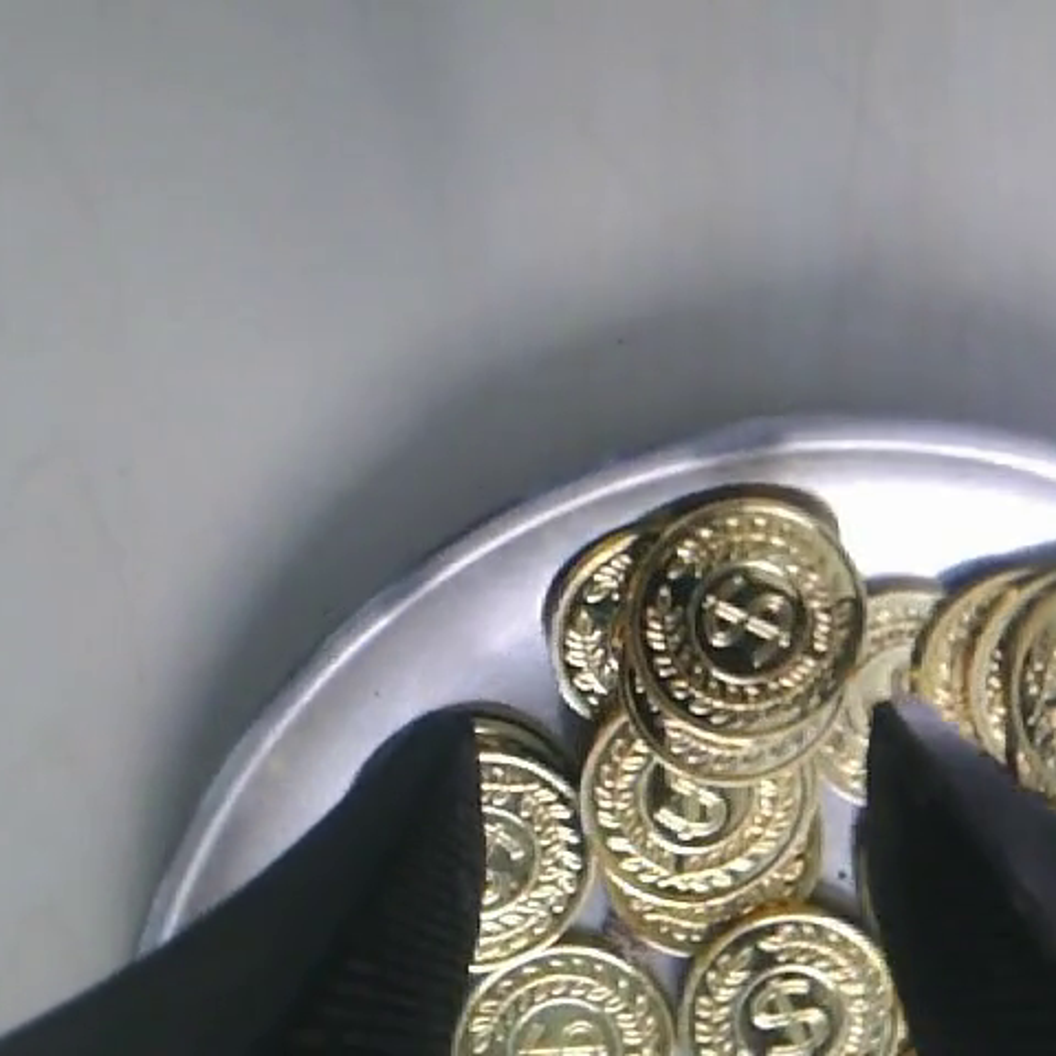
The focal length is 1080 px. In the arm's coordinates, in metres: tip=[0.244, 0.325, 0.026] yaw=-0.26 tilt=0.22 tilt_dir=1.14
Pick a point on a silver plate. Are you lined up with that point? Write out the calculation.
Silver plate: at (927, 500)
Where the gripper would land: (654, 686)
Offset right in the picture ≈ 0.039 m
Offset up in the picture ≈ 0.027 m
Picture right, in the arm's axes = (cos(yaw), sin(yaw)) = (cos(-0.26), sin(-0.26)) = (0.966, -0.257)
Picture up, in the arm's axes = (-sin(yaw), cos(yaw)) = (0.257, 0.966)
Move = offset right × picture right + offset up × picture up = 0.039 × (0.966, -0.257) + 0.027 × (0.257, 0.966) = (0.045, 0.016) m
Goal = tip + move = (0.244, 0.325) + (0.045, 0.016) = (0.289, 0.341) m
Length of the move = √(0.045² + 0.016²) = 0.048 m
Lined up (within 0.02 m)? 0.048 ≥ 0.02, so no
